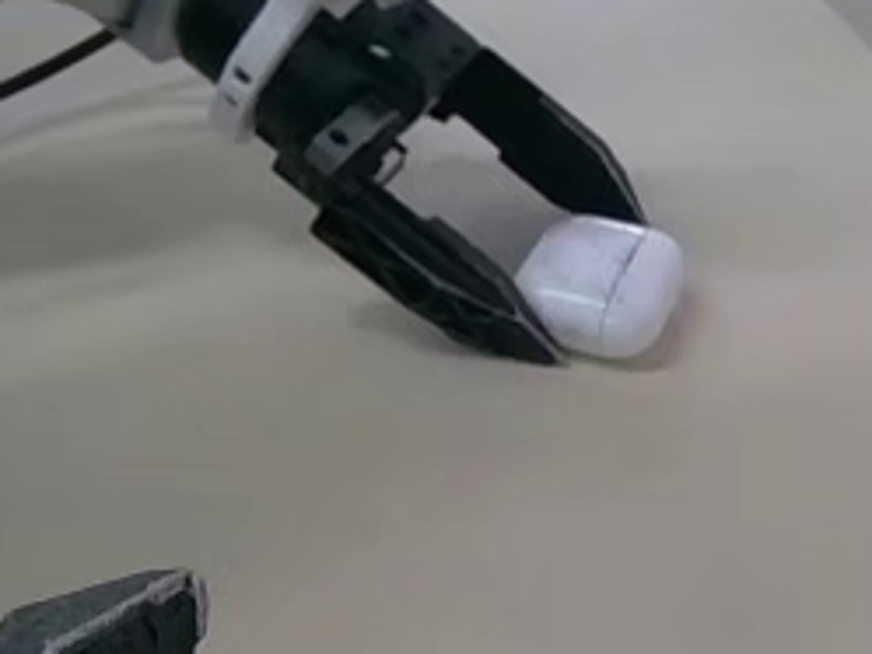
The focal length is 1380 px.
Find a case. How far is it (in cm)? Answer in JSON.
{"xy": [600, 285], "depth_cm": 37.4}
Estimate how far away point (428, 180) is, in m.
0.431
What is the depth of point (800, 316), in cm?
39.2
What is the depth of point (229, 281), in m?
0.386
